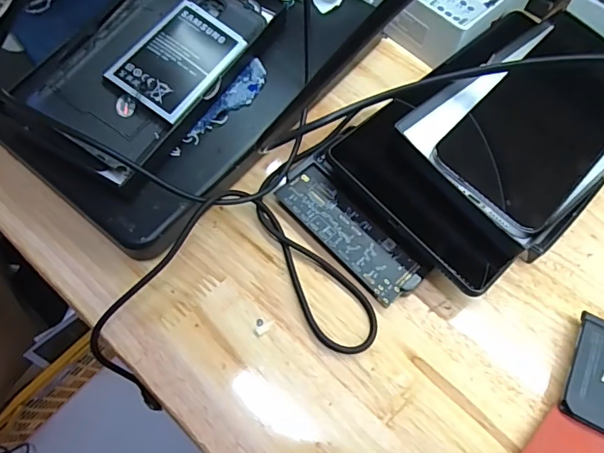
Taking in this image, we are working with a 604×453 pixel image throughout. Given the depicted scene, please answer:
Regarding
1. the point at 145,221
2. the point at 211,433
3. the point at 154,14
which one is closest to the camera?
the point at 211,433

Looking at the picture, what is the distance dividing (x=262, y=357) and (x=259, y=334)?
0.042ft

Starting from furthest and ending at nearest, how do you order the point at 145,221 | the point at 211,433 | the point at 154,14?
the point at 154,14, the point at 145,221, the point at 211,433

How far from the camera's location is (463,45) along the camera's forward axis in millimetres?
330

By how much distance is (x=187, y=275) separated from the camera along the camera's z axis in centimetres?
28.4

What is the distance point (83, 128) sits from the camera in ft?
0.899

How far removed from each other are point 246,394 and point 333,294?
7.3cm

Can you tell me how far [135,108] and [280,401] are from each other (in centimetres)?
19.1

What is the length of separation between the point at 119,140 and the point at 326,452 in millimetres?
206

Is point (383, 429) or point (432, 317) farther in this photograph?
point (432, 317)

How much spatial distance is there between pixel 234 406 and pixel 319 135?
181mm

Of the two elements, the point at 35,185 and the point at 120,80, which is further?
the point at 35,185

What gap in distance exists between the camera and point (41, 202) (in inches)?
12.10

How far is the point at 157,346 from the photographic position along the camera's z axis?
0.267m

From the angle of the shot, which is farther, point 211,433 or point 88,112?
point 88,112

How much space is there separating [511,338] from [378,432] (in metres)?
0.095

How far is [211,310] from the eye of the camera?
0.275 m

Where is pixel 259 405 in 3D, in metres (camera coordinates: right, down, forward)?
(-0.022, 0.095, 0.254)

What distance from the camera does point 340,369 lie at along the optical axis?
263mm

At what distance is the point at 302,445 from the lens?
245mm

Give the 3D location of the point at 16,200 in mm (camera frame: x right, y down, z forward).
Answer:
(-186, -17, 310)

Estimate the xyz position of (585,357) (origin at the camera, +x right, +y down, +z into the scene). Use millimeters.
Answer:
(153, 70, 256)

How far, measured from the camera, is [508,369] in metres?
0.266
